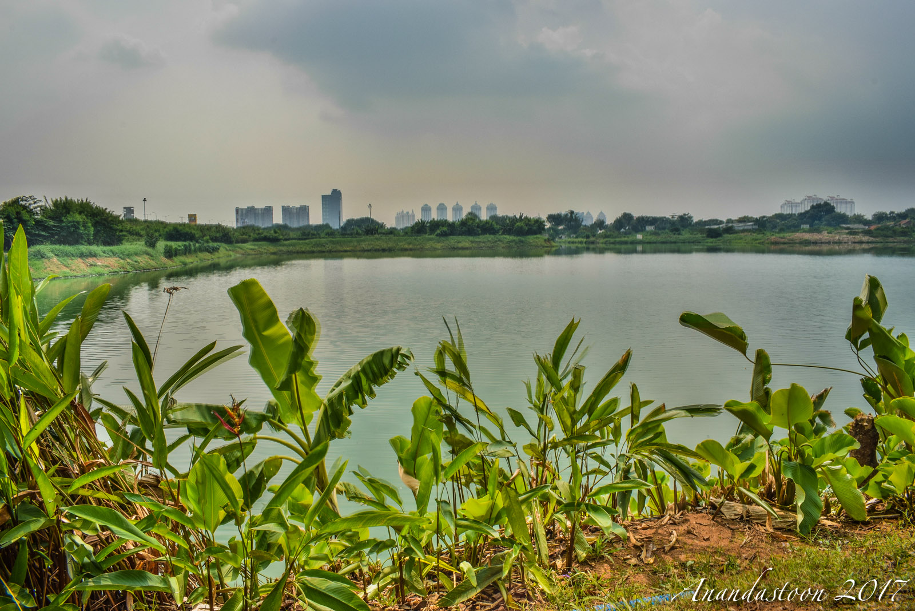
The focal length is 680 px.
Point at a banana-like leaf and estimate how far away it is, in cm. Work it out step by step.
Position in the image: (269, 346)
Edges: (243, 282), (302, 424)
Apparent span = sqrt((302 - 243)^2 + (424 - 282)^2) = 154 px
True span ≈ 75.0 cm
Depth = focal length * true span / apparent span = 680 * 75.0 / 154 = 331.2 cm
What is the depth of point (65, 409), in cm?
312.8
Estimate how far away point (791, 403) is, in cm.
343.3
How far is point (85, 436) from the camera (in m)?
3.163
